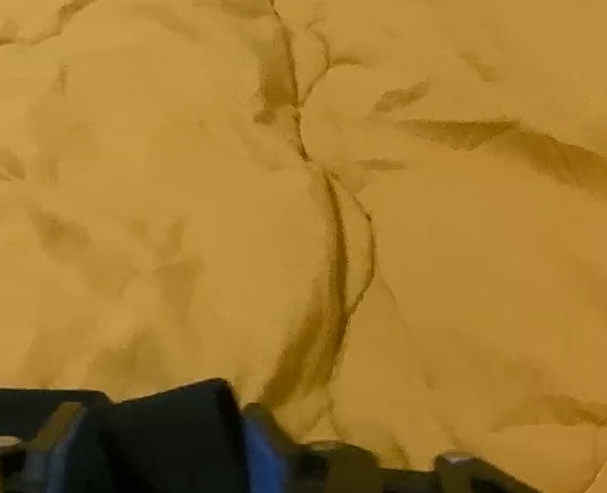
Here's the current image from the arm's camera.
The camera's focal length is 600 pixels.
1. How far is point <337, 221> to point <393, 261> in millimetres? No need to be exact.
25 mm
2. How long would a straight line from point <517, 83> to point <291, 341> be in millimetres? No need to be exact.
130 mm
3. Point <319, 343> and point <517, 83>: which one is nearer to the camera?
Point <319, 343>
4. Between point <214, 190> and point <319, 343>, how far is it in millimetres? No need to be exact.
74 mm
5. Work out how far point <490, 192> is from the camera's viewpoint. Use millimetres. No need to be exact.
188 mm
